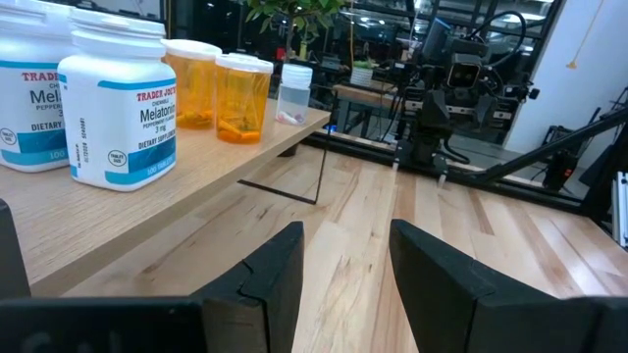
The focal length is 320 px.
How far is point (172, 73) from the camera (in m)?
0.176
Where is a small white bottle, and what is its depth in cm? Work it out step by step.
Position in the image: (292, 101)
Edges: (279, 92), (309, 96)
Size in pixels = sqrt((309 - 279)**2 + (96 - 92)**2) = 30 px
True size ~ 3.4 cm
Depth = focal length * true size / size in pixels = 320 * 3.4 / 30 = 36.3 cm
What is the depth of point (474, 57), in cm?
52.6
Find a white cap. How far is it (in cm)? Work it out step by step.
Position in the image: (295, 73)
Edges: (282, 74), (311, 79)
Size in pixels = sqrt((311 - 282)**2 + (79 - 74)**2) = 29 px
True size ~ 3.3 cm
Depth = focal length * true size / size in pixels = 320 * 3.3 / 29 = 36.4 cm
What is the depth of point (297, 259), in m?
0.088
